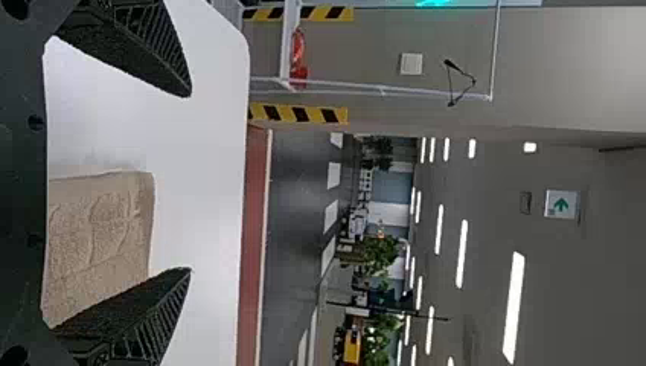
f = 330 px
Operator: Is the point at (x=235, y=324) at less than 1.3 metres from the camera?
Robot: yes
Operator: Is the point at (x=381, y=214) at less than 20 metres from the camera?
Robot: yes
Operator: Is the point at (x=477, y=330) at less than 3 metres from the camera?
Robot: no
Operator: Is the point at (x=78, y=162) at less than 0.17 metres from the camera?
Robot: no
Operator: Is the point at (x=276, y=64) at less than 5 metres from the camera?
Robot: yes
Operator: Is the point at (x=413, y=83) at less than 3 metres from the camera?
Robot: yes
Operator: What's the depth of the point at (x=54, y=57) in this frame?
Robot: 0.22 metres
